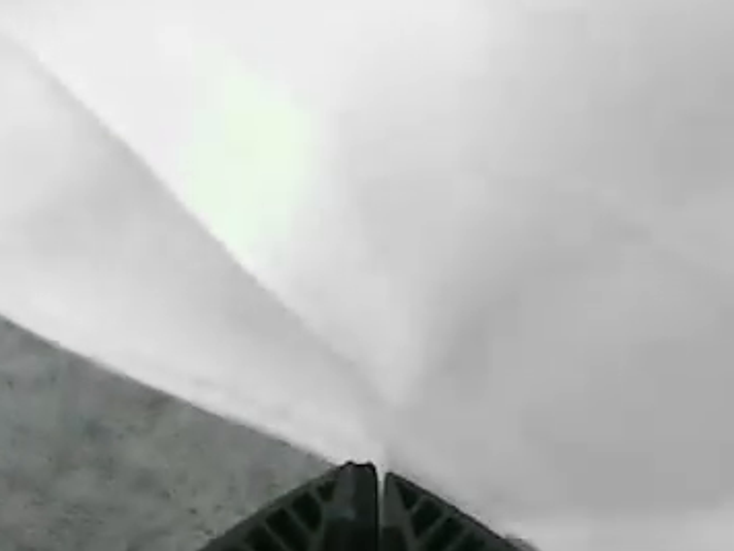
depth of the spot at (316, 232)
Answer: 0.124m
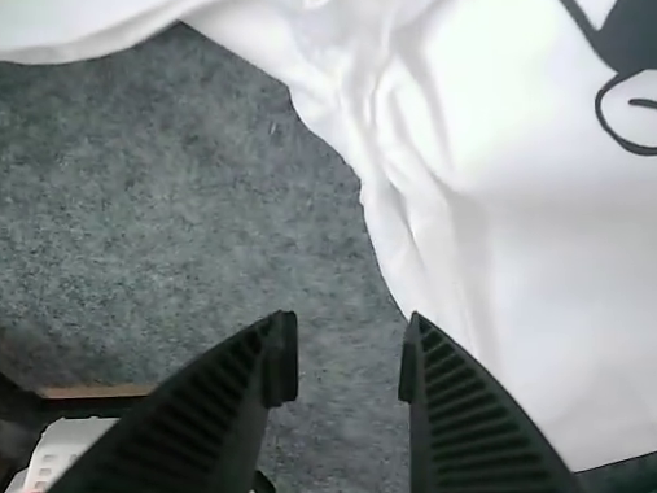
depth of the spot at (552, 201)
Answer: 0.188m
